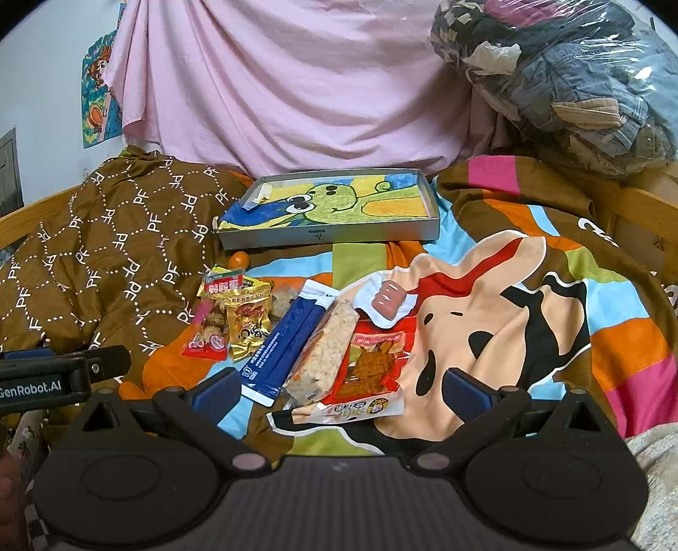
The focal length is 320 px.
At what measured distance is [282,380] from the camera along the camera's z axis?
0.920 feet

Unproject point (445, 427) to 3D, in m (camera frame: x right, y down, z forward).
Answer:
(0.076, 0.098, 0.210)

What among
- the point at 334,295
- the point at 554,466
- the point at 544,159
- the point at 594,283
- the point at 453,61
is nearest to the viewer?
the point at 554,466

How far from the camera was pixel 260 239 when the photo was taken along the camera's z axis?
472 mm

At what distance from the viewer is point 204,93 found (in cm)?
55.3

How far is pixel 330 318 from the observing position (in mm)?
317

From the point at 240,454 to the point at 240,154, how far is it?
70.0 cm

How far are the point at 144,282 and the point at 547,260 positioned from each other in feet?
1.74

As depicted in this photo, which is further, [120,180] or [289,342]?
[120,180]

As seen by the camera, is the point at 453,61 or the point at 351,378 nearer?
the point at 351,378

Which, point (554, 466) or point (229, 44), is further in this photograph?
point (229, 44)

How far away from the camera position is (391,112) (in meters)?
0.60

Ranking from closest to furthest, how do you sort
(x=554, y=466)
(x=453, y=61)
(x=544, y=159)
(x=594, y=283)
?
(x=554, y=466), (x=594, y=283), (x=453, y=61), (x=544, y=159)

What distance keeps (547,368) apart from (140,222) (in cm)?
60.3

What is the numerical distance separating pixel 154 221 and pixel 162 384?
327 mm

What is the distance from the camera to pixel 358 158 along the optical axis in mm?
640

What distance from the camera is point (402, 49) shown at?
0.55 metres

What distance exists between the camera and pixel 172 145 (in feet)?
1.99

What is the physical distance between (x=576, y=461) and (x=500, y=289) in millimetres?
298

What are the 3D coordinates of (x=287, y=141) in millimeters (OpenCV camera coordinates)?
(-121, -338, 627)

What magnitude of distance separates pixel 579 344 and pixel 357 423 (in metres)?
0.19

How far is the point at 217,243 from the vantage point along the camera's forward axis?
50.0 centimetres

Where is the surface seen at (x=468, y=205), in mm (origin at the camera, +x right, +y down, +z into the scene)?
(209, -148, 479)
